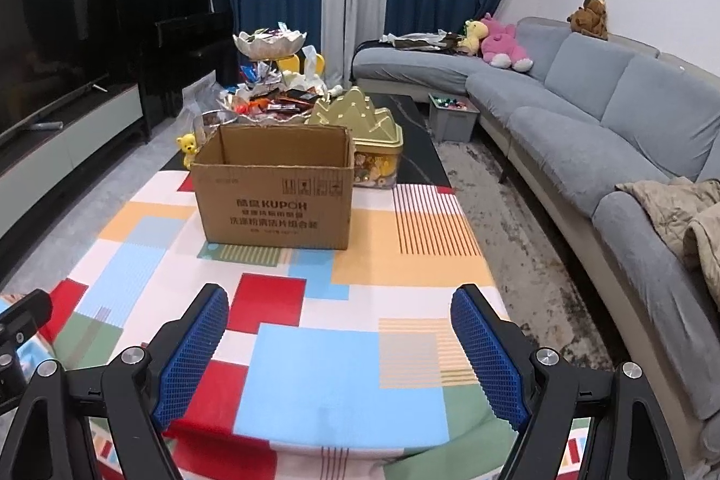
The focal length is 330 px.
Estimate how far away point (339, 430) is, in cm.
28.1
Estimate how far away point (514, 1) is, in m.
2.396
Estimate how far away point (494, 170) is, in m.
1.638
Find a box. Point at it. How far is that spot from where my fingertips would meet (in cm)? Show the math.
Where the fingertips would meet: at (342, 285), depth ≈ 12.9 cm
Box: at (276, 189), depth ≈ 45.7 cm
Ahead = object depth − fingertip depth = 45.7 − 12.9 = 32.8 cm
Right of the fingertips ≈ -8.9 cm
Down from the fingertips ≈ -4.2 cm
Total distance = √(ahead² + right² + down²) = √(32.8² + (-8.9)² + (-4.2)²) = 34.2 cm
